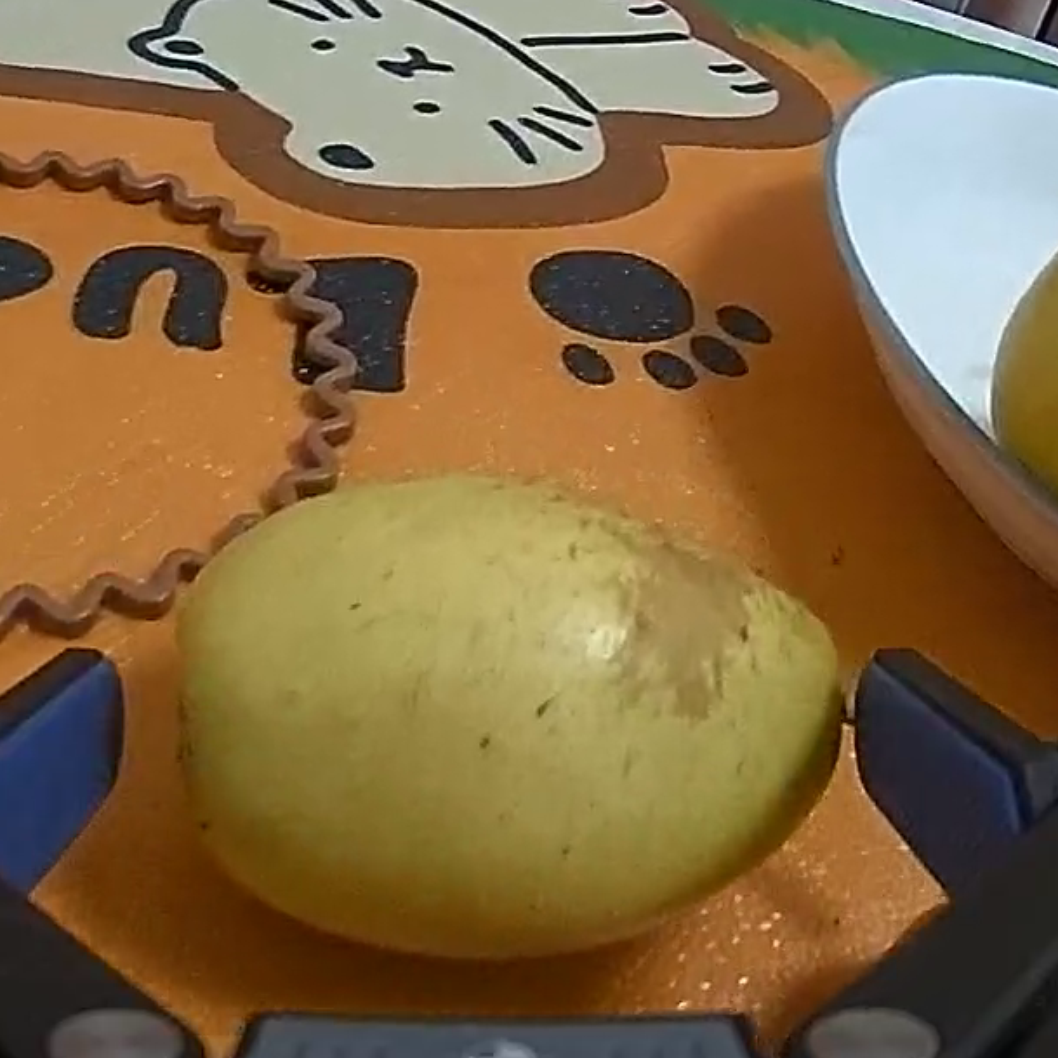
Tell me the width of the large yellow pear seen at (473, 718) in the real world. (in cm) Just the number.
5.3

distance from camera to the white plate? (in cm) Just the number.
30.7

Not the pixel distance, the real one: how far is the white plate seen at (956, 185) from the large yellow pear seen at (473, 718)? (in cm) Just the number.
22.9

